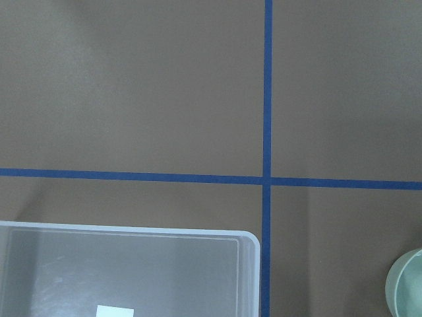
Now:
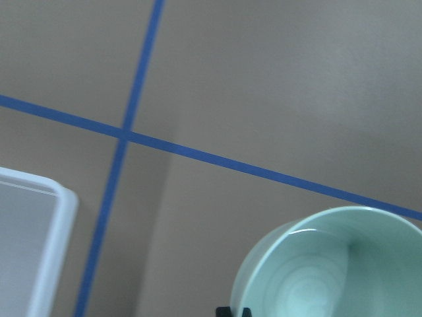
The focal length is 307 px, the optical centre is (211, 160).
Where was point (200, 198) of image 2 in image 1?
[341, 220]
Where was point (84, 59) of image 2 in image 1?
[222, 130]
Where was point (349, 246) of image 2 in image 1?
out of view
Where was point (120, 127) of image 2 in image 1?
[262, 175]
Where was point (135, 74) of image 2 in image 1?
[262, 131]
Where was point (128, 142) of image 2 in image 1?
[271, 186]
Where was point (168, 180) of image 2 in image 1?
[310, 210]
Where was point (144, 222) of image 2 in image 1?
[300, 248]
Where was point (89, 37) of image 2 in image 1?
[222, 113]
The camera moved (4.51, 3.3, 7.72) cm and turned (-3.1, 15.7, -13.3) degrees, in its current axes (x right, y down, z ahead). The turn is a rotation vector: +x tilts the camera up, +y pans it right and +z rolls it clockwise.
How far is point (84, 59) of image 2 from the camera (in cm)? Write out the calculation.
In image 1: (222, 130)
Lens distortion: small
Corrected for the turn = (222, 130) rotated by (3.1, -15.7, 13.3) degrees = (146, 106)
Parallax in x = 146 − 84 = 62 px
Pixels from centre = 146 − 211 = -65 px
Depth = (focal length × move right − pixels from centre × move ahead) / parallax = (307 × 4.51 − (-65) × 7.72) / 62 = (1384.57 − (-501.8)) / 62 = 1886.37 / 62 = 30.4 cm
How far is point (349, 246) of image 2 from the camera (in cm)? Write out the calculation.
In image 1: out of view, so can't triangulate
Estimated depth ≈ 21.8 cm
